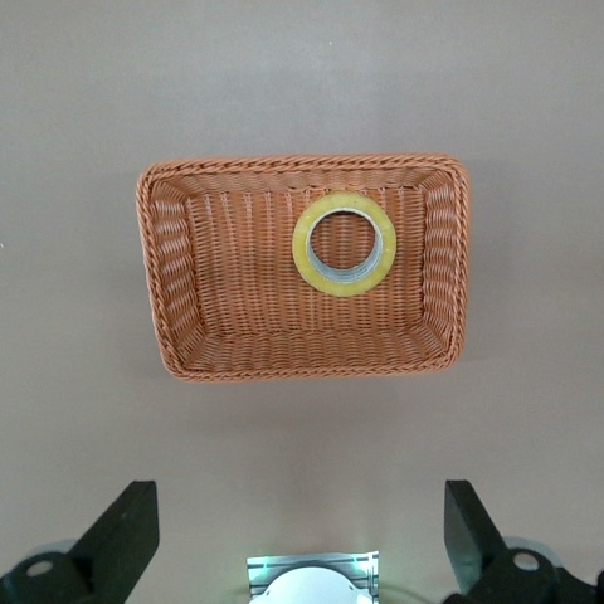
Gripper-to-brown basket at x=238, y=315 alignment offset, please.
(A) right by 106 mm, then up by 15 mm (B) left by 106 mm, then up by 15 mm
(B)

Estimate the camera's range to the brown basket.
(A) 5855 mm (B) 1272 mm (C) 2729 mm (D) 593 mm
(D)

